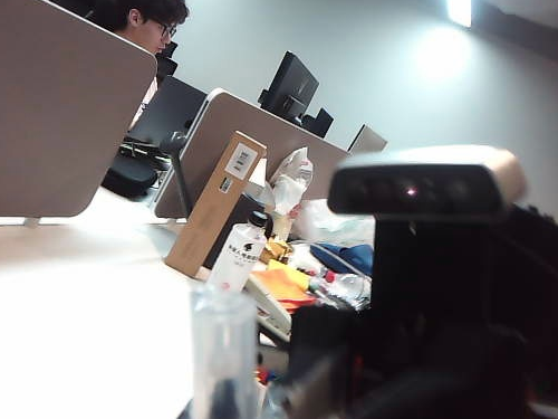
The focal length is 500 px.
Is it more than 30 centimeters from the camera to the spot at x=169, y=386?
yes
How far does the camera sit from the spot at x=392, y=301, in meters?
~0.229 meters
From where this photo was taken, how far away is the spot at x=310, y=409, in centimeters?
~16.4 centimeters
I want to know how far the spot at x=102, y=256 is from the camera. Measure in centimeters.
~88.0 centimeters
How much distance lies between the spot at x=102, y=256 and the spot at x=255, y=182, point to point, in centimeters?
~44.7 centimeters
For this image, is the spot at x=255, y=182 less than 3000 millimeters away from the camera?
yes
